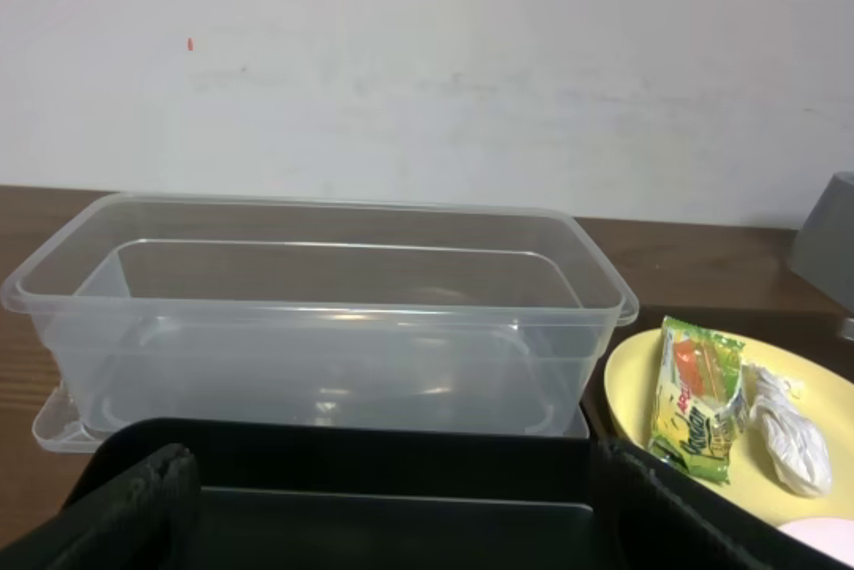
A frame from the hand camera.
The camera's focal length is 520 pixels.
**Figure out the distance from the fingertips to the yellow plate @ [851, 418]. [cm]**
approximately 38.8 cm

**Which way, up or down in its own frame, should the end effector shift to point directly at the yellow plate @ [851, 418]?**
down

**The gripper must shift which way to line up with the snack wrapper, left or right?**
right

